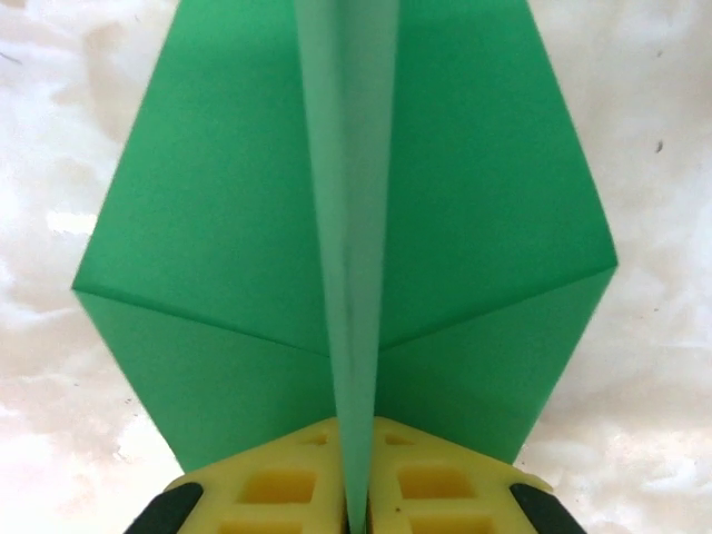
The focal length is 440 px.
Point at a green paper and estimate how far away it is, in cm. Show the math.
Position in the image: (238, 275)
Edge pixels: (126, 147), (586, 321)
Size in pixels = sqrt((586 - 126)^2 + (321 - 147)^2) = 492 px
Actual size ≈ 9.9 cm
Depth = focal length * actual size / size in pixels = 440 * 9.9 / 492 = 8.9 cm
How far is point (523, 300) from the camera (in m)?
0.09
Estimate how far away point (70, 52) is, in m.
0.09
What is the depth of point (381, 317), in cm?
8.6
